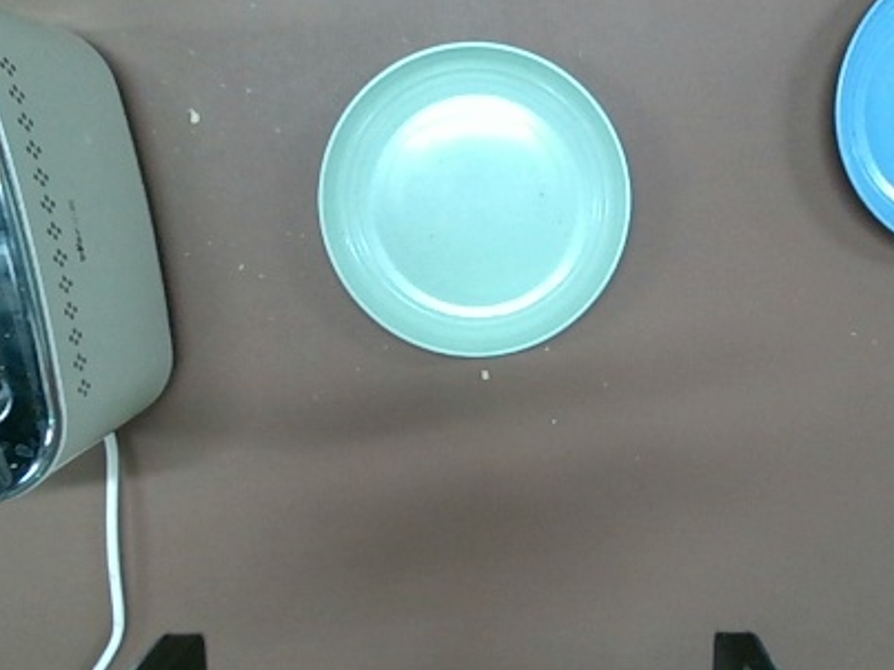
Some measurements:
Operator: Which sideways move, left or right, gets the gripper away from the toaster?
Robot: right
Operator: For the mint-green plate at (x=473, y=189) to end up at the toaster, does it shift right or left?
Robot: left
Operator: Which vertical direction in the image should the gripper move in to avoid contact with the toaster?
Robot: down
Operator: Does 100 millimetres of forward motion undershoot the toaster, in terms of where the gripper's fingertips end up? (yes/no)
Robot: yes
